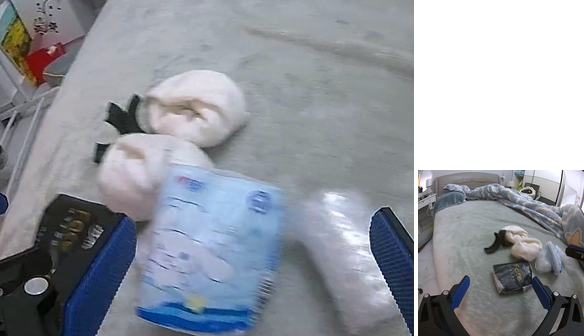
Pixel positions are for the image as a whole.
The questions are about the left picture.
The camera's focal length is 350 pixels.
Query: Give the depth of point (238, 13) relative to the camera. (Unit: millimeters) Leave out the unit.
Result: 387
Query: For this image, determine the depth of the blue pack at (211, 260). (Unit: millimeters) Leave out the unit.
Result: 142
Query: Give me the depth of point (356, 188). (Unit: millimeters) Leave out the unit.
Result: 184
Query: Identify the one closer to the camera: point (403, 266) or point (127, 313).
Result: point (403, 266)
